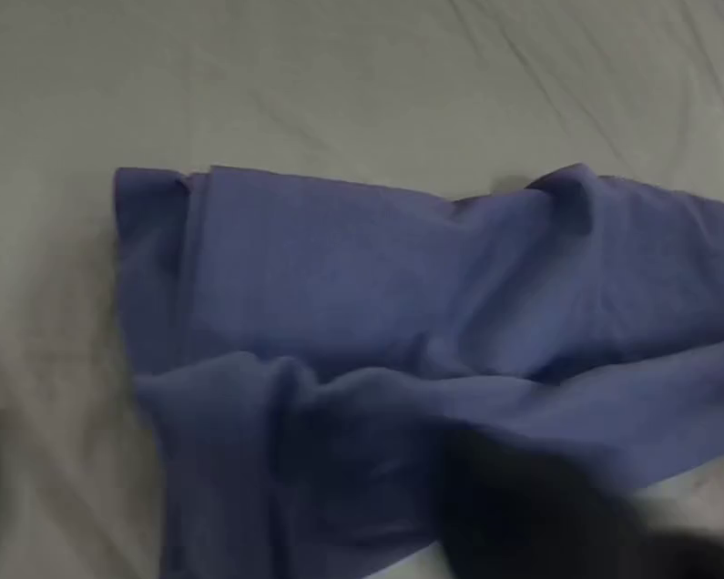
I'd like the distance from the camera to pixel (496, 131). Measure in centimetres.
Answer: That's 26.5 centimetres.
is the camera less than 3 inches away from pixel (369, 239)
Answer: No
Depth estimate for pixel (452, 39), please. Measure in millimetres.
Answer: Approximately 293 millimetres.
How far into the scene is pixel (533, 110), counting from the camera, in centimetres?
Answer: It's 28.9 centimetres away.
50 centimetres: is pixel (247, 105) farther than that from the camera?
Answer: No
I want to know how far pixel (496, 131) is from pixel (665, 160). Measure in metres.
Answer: Approximately 0.160 metres.
